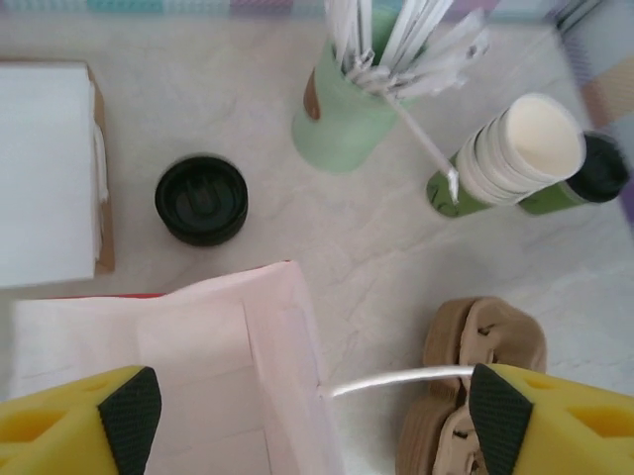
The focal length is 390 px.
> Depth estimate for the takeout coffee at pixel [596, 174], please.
Roughly 437 millimetres from the viewpoint.
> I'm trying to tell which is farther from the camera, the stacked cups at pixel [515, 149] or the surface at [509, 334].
That would be the surface at [509, 334].
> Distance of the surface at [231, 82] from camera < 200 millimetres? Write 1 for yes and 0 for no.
0
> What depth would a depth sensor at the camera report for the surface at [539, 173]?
Close to 349 millimetres.
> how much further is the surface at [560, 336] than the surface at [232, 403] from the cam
Close to 120 millimetres.
